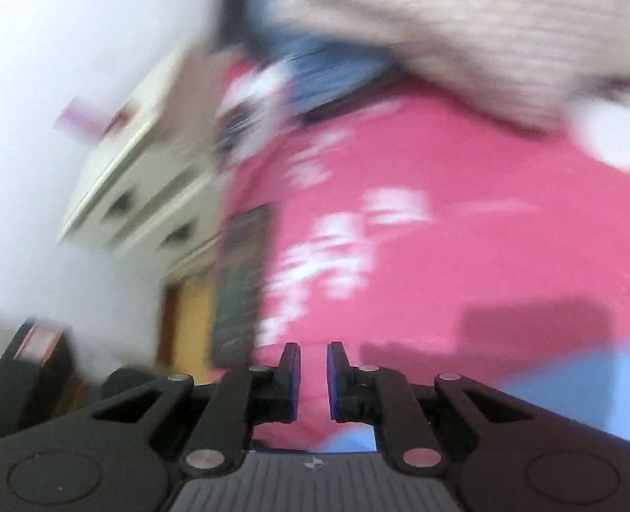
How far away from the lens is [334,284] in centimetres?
26.9

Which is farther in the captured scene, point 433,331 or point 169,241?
point 169,241

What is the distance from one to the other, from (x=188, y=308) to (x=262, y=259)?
976 mm

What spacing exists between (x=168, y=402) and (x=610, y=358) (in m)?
0.188

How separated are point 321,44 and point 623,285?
0.323m

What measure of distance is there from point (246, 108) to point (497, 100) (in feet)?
1.130

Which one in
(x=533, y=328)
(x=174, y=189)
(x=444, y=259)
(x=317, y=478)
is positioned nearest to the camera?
(x=317, y=478)

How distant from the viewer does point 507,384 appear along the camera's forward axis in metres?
0.165

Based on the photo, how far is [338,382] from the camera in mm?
92

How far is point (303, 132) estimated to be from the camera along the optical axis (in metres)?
0.365

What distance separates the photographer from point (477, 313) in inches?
7.59

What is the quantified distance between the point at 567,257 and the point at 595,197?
0.134ft

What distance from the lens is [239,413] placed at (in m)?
0.069

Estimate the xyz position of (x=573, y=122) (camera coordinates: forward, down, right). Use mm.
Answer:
(194, -91, 174)

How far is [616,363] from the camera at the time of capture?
0.130 m

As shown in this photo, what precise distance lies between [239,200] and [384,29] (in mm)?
239

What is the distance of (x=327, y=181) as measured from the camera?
1.043ft

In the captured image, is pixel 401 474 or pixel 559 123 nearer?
pixel 401 474

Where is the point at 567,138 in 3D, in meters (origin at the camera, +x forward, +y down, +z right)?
(0.188, -0.076, 0.161)

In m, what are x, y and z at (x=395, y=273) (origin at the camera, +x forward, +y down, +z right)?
(0.240, 0.011, 0.053)

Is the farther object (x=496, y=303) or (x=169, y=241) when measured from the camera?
(x=169, y=241)

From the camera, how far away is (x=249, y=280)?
13.02 inches

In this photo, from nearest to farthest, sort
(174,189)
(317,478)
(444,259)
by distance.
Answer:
1. (317,478)
2. (444,259)
3. (174,189)
